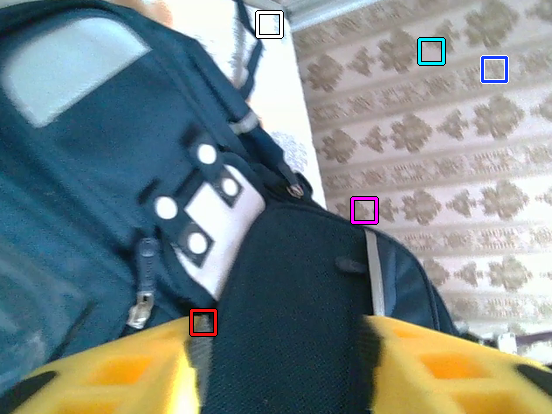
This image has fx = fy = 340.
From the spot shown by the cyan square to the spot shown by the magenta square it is 31.0 cm.
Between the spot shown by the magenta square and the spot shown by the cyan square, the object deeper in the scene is the spot shown by the magenta square.
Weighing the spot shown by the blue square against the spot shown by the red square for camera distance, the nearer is the spot shown by the red square.
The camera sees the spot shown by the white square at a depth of 51.1 cm.
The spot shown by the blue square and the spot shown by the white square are 36.0 cm apart.
